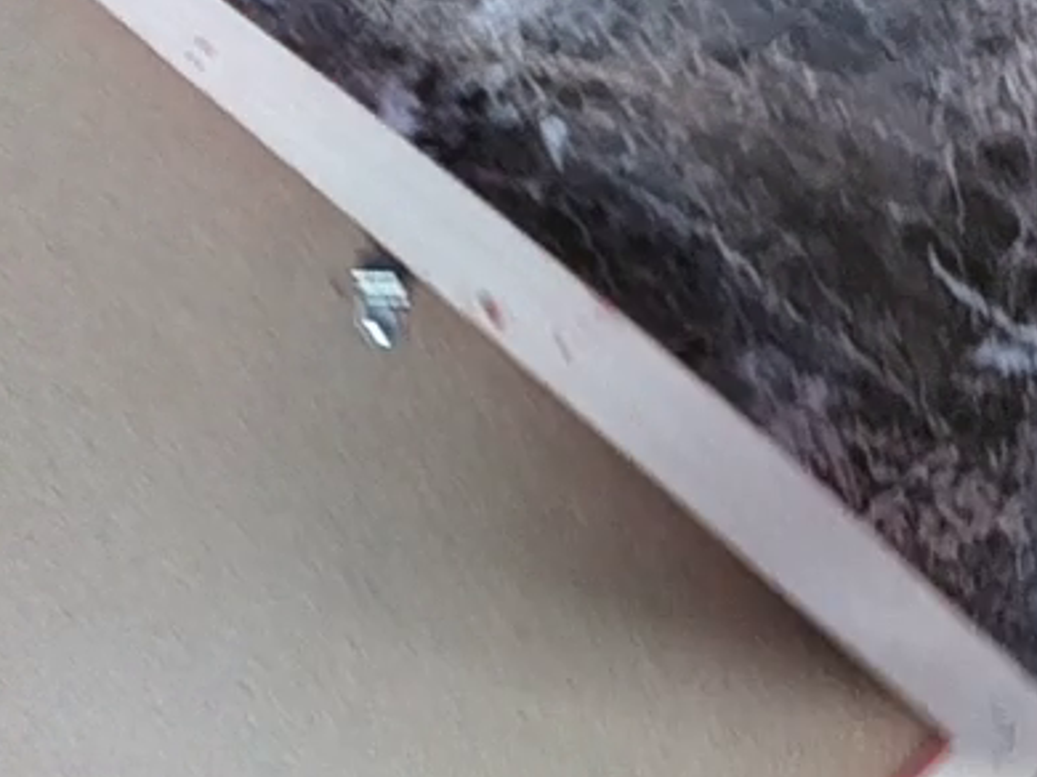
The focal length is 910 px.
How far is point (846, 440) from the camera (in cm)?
14.9
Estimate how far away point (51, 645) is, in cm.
17.5
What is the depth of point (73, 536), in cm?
17.4
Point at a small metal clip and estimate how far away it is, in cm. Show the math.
Location: (378, 278)
Endpoints: (378, 250), (386, 348)
Apparent span = √((386 - 378)² + (348 - 250)²) = 98 px
Actual span ≈ 1.8 cm
Distance from the camera = focal length · actual span / apparent span = 910 · 1.8 / 98 = 16.7 cm
